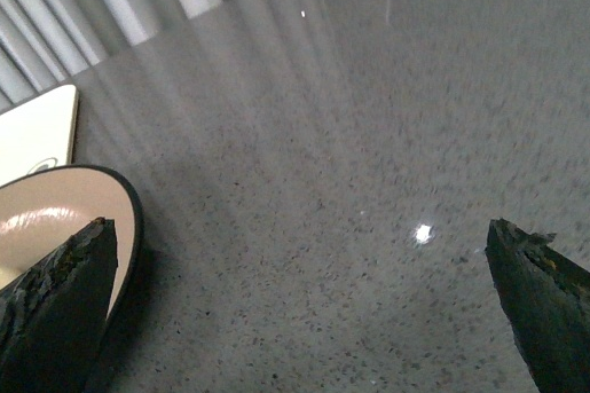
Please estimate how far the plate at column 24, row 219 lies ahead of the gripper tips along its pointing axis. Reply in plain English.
Along the gripper's pointing direction, the plate at column 24, row 219 lies ahead of the fingertips by 0.169 meters.
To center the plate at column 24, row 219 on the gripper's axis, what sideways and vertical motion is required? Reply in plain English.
To line the gripper up with the plate at column 24, row 219 in its own frame, it should move 0.172 meters to the left and 0.145 meters down.
